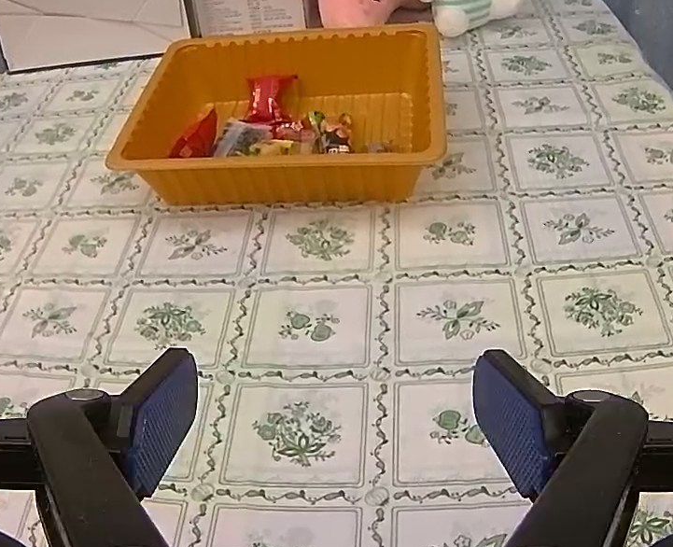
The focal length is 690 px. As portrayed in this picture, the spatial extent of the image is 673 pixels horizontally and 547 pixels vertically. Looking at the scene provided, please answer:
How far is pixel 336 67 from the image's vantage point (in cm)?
65.8

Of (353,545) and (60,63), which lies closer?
(353,545)

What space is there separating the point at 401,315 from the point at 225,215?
0.184 meters

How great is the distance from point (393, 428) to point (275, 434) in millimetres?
70

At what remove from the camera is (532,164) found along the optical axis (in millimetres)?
575

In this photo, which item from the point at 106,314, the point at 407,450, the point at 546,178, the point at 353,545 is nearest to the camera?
the point at 353,545

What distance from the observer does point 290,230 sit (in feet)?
1.793

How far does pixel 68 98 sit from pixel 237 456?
0.531m

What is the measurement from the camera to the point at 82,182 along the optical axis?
627mm

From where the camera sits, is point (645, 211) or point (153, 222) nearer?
point (645, 211)

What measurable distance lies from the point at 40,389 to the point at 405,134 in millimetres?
378

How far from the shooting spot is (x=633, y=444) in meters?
0.080

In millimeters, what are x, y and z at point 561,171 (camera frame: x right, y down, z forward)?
(190, -84, 565)

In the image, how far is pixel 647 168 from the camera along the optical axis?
55.2cm

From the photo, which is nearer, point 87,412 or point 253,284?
point 87,412

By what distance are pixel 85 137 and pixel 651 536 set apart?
621mm

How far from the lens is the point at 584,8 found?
0.789 metres

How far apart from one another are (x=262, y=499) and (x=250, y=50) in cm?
44.3

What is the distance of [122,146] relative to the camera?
0.547 meters

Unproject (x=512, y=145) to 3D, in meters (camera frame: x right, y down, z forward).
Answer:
(0.156, -0.111, 0.594)

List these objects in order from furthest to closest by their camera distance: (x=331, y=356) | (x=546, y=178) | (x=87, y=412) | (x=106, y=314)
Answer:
(x=546, y=178), (x=106, y=314), (x=331, y=356), (x=87, y=412)

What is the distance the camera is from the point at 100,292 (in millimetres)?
518

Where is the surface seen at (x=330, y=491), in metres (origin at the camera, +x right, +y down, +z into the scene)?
(-0.003, 0.123, 0.381)
